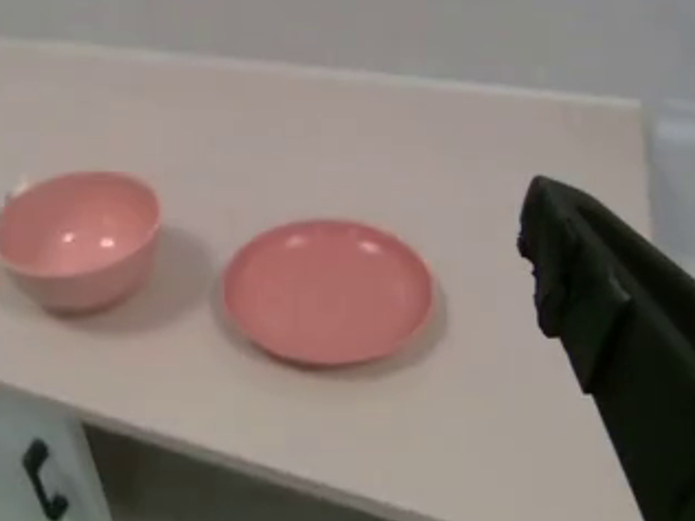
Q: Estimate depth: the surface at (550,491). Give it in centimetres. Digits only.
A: 48
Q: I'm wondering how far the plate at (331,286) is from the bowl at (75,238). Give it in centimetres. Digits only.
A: 24
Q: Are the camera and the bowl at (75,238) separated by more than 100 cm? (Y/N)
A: N.
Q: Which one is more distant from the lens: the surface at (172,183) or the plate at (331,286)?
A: surface at (172,183)
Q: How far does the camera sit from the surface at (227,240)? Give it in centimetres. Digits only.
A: 65
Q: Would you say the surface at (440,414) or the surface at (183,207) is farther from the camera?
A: surface at (183,207)
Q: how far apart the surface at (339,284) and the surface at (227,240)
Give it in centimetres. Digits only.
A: 12
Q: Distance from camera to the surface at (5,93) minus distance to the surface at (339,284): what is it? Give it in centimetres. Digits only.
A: 28
